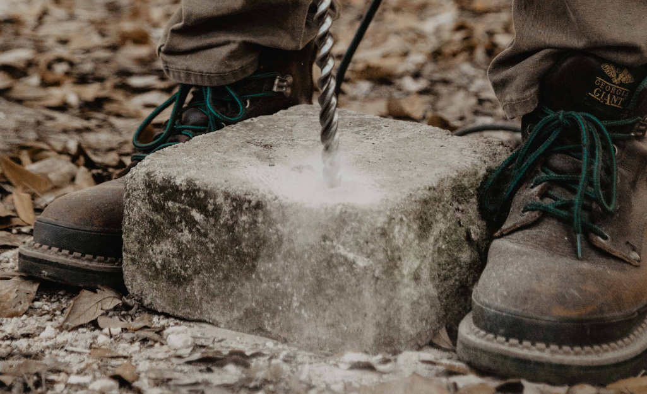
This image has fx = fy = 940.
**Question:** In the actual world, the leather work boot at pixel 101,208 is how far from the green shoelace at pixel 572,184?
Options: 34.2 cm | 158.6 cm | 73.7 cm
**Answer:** 34.2 cm

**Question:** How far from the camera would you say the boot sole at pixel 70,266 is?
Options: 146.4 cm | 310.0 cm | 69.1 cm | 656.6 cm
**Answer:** 69.1 cm

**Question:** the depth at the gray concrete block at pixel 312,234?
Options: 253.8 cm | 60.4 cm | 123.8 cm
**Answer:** 60.4 cm

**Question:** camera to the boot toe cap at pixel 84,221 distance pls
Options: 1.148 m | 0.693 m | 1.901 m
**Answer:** 0.693 m

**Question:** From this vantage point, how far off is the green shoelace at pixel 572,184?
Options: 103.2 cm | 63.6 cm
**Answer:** 63.6 cm

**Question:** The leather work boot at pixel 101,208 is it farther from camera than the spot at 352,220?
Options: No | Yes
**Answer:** Yes

